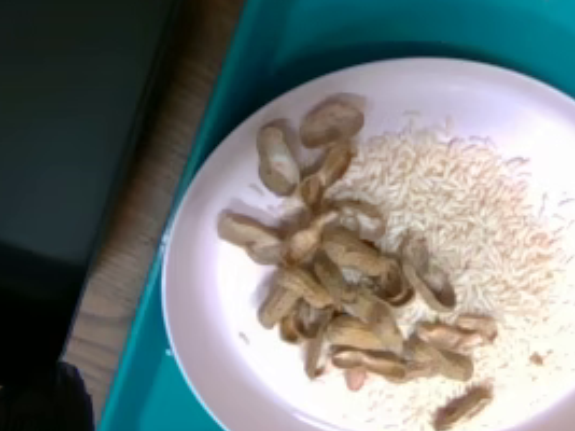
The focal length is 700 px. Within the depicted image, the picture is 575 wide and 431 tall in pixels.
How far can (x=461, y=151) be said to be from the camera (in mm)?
243

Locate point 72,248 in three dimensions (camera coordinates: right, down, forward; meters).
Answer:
(-0.079, 0.012, 0.284)

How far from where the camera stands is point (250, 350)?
11.52 inches

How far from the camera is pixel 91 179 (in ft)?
0.887

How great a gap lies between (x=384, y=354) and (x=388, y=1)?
0.440ft

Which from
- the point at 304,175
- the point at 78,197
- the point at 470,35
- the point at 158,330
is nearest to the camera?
the point at 470,35

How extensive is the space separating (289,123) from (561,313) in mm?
131

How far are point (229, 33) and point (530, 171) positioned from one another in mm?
117

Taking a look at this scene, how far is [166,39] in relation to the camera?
0.242 m

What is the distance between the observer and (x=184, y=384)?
310mm

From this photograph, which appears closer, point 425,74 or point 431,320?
point 425,74

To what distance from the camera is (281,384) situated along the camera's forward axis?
0.984 feet

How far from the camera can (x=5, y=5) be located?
24.4 cm

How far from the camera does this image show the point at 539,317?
0.267 metres

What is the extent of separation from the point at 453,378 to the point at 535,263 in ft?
0.181

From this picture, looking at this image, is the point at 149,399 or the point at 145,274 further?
the point at 149,399

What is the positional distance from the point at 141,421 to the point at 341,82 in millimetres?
175

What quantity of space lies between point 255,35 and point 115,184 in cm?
7.8

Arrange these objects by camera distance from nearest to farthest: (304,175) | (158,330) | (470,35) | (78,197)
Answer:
(470,35) < (304,175) < (78,197) < (158,330)

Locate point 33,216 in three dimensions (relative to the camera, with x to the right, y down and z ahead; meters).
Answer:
(-0.092, 0.000, 0.280)

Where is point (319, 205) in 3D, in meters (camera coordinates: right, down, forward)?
(0.012, -0.004, 0.255)

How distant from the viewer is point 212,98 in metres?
0.238

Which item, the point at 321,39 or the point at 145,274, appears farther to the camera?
the point at 145,274
